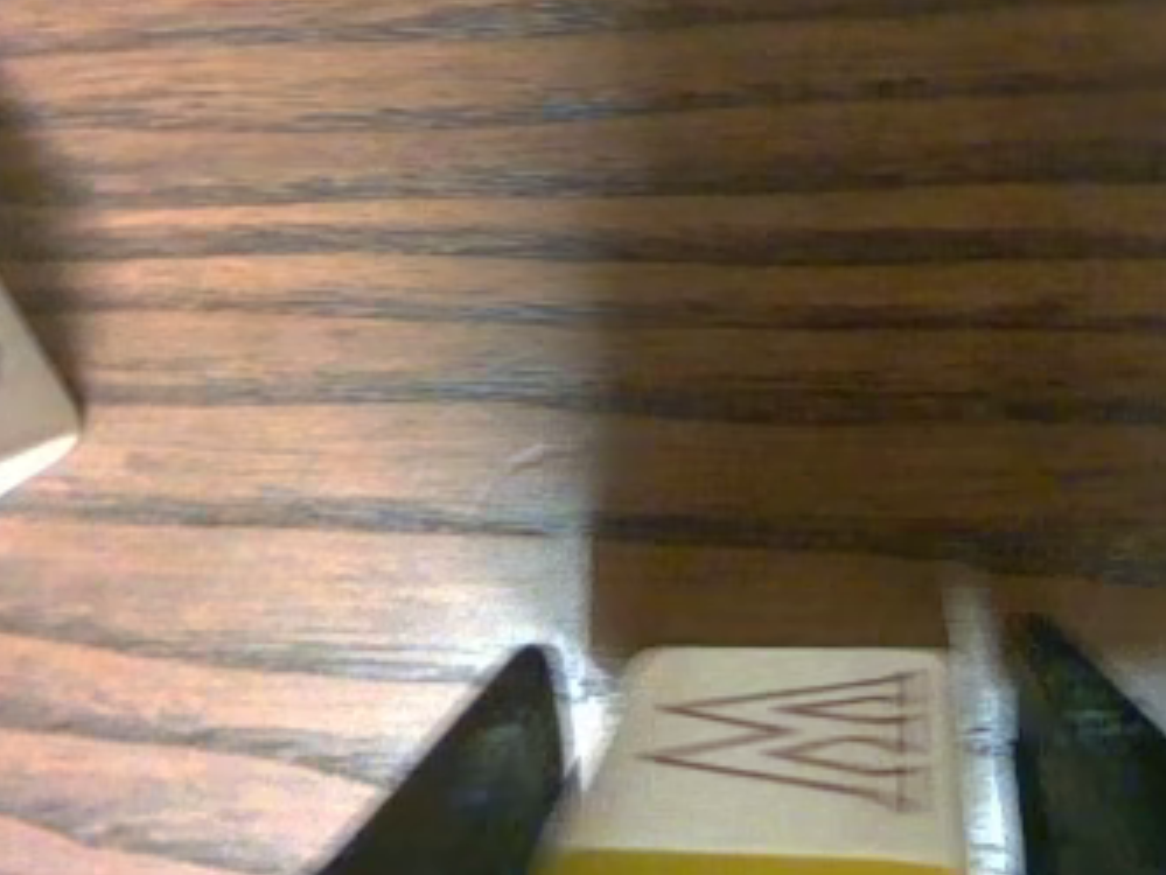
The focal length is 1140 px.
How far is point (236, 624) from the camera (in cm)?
11.1
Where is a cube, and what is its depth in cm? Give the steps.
Location: (761, 824)
Opposite edges: (572, 799), (961, 799)
Size in pixels = 961 - 572 = 389 px
True size ≈ 2.7 cm
Depth = focal length · true size / size in pixels = 1140 · 2.7 / 389 = 7.9 cm
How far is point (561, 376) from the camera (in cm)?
10.2
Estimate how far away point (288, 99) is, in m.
0.102
